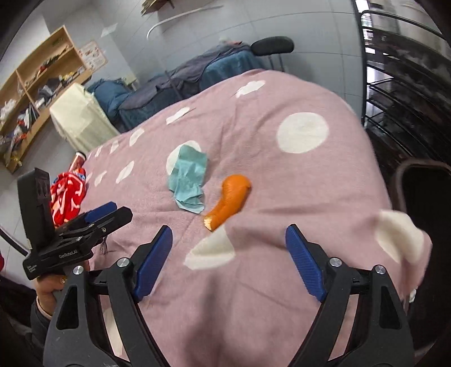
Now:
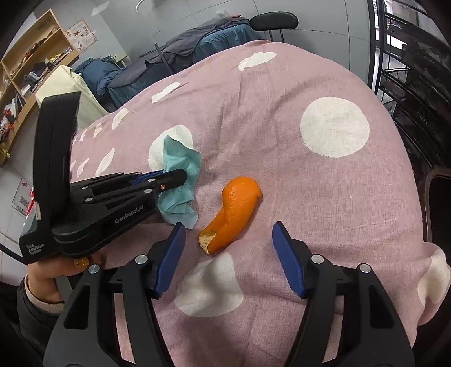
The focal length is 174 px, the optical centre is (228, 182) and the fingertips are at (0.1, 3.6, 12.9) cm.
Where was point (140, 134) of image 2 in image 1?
[157, 148]
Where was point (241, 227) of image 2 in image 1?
[235, 210]
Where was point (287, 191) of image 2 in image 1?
[268, 181]
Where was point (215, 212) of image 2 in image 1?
[217, 201]
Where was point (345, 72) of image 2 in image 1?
[319, 91]
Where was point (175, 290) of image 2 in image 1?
[182, 255]
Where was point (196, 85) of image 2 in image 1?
[202, 110]
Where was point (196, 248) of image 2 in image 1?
[202, 228]
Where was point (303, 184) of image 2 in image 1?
[278, 174]
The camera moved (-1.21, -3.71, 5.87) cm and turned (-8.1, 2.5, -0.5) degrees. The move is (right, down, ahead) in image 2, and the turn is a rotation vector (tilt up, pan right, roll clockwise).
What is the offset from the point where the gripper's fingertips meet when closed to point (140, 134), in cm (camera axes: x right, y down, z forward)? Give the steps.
Match in image 1: (157, 148)
Lens distortion: too large to triangulate
Depth by eye ≈ 25.6 cm
Right of the camera ≈ -14.8 cm
Down from the camera ≈ -8.0 cm
Offset = (right, down, depth) - fingertips = (-14.8, -8.0, 25.6) - (0.1, 3.6, 12.9) = (-14.9, -11.6, 12.7) cm
Between the fingers? no
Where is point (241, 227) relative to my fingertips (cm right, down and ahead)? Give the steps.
Match in image 1: (235, 210)
Lens distortion: small
Without the rotation = (235, 210) rotated by (8.1, -2.5, 0.5) degrees = (227, 185)
Shift in y = 185 - 227 = -42 px
Pixels from centre = 185 - 182 = 3 px
Depth = (focal length · move down - pixels from centre · move ahead) / shift = (174 · (-3.71) - 3 · 5.87) / (-42) = (-645.54 - 17.61) / (-42) = -663.15 / (-42) = 15.8 cm
Right of the camera = (x - centre x) · depth / focal length = (241 - 228) · 15.8 / 174 = 1.2 cm
Down from the camera = (y - centre y) · depth / focal length = (227 - 182) · 15.8 / 174 = 4.1 cm
Offset = (right, down, depth) - fingertips = (1.2, 4.1, 15.8) - (0.1, 3.6, 12.9) = (1.1, 0.5, 2.9) cm
Between the fingers? no
